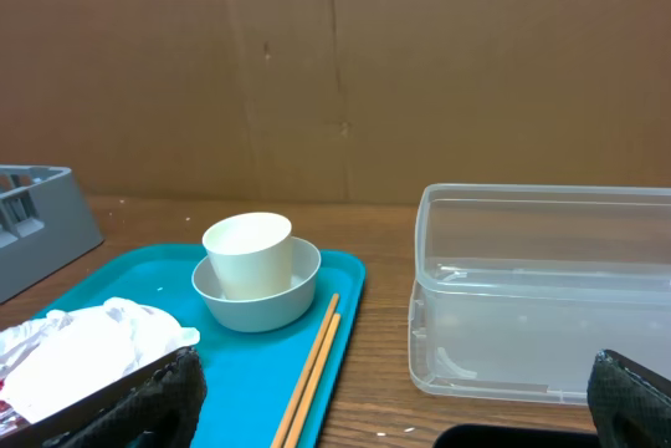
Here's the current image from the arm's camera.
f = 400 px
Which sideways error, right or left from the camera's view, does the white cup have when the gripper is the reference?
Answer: Left.
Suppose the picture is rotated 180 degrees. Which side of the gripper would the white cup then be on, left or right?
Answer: Right.
